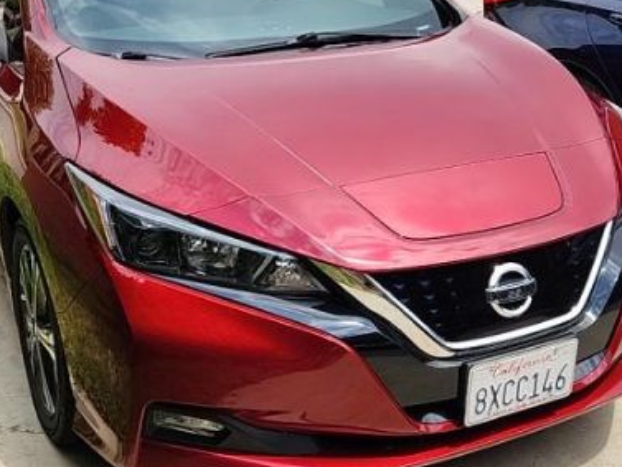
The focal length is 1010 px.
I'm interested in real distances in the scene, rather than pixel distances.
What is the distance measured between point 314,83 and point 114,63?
1.98ft

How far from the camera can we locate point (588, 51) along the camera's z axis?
4.78 meters

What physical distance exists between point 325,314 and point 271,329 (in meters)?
0.13

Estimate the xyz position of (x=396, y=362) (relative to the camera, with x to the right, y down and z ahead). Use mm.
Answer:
(202, 301, 2377)

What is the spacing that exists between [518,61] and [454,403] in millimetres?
1333

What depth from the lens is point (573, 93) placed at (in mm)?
3188

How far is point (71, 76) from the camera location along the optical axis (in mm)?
2920

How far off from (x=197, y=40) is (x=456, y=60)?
33.1 inches

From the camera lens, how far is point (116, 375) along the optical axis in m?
2.48

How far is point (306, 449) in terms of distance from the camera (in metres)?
2.46

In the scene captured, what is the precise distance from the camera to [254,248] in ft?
7.78

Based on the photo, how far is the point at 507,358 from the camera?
8.13 ft

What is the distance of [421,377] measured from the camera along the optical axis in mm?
2410

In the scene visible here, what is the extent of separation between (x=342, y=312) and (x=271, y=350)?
19 centimetres

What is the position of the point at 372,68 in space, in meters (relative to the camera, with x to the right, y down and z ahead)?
(0.19, -0.51, 3.10)

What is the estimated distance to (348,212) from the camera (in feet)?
7.98

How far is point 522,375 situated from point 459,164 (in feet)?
1.85

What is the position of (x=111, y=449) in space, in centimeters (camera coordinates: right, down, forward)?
(-51, 55, 261)

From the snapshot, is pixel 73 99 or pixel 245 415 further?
pixel 73 99

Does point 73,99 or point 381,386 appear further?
point 73,99

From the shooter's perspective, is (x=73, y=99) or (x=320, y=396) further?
(x=73, y=99)
